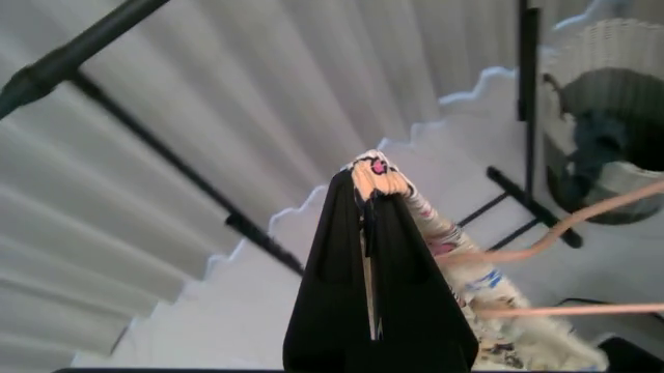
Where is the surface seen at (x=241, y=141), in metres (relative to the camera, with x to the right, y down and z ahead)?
(-0.339, -0.183, 1.278)

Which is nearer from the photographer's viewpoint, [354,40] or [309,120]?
[354,40]

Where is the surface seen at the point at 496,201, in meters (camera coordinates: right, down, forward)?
(0.613, 0.045, 1.237)

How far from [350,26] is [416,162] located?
64.3cm

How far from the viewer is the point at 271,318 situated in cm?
136.0

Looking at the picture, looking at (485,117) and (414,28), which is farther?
(485,117)

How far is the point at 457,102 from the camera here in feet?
5.18

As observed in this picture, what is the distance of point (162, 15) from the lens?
0.92 meters

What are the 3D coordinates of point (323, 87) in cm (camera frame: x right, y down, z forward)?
(-2.7, -38.5, 126.6)

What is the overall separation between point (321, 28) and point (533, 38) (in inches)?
26.69

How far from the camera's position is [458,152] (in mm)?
1434

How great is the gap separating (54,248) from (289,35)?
3.722 ft

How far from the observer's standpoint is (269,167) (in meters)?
1.41

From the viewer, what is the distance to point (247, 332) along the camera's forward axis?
53.95 inches

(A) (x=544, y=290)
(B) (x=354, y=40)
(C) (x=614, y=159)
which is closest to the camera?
(C) (x=614, y=159)

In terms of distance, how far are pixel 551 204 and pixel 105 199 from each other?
1573 millimetres

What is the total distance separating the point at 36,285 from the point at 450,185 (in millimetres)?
1659

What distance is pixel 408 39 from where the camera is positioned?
4.100 ft

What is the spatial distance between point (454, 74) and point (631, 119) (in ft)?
2.15

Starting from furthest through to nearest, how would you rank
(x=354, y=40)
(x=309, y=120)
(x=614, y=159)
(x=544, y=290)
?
1. (x=309, y=120)
2. (x=354, y=40)
3. (x=544, y=290)
4. (x=614, y=159)

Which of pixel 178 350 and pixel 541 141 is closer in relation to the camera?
pixel 541 141

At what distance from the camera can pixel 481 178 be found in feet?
4.34

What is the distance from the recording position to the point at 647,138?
3.343 feet
